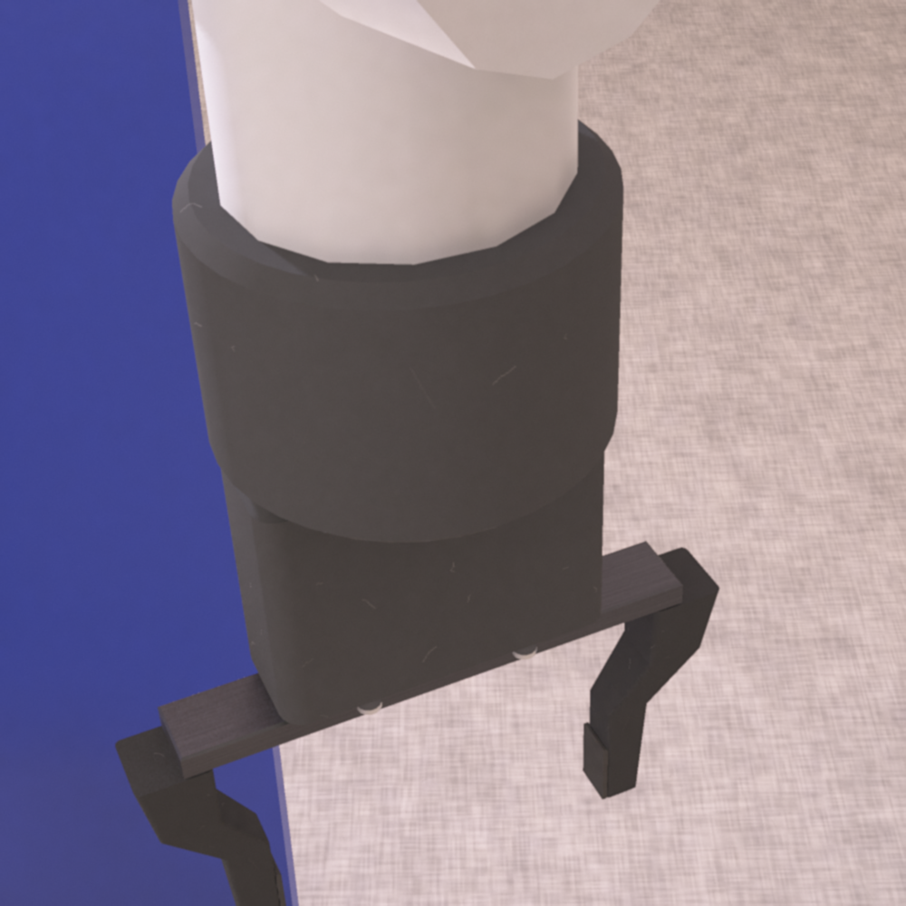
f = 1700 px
From where this photo was taken, how far away is the surface at 563,273? No need to be exact.

0.26 meters

From where this photo was taken, how far away is the surface at 155,212? No need to be exact.

0.60 meters

From where this photo was taken, how far away is the surface at 234,457? No need to be exact.

0.29 meters

From where this photo was taken, how far away is the surface at 692,332? No need to be exact.

2.54 meters

From where this photo was taken, how far away is the surface at 486,676? No need to be exact.

2.00 meters

From where this photo was taken, how far away is the surface at 686,600? No need to be exact.

0.36 meters

Work out how far the surface at 692,332 is from the surface at 686,600. No need to be exact.

2.21 meters

